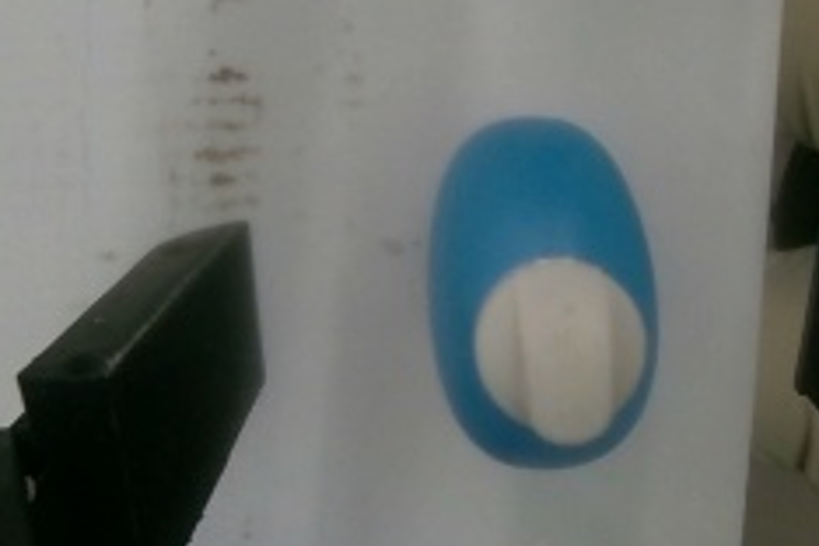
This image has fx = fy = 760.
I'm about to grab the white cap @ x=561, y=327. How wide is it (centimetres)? 3.1 cm.
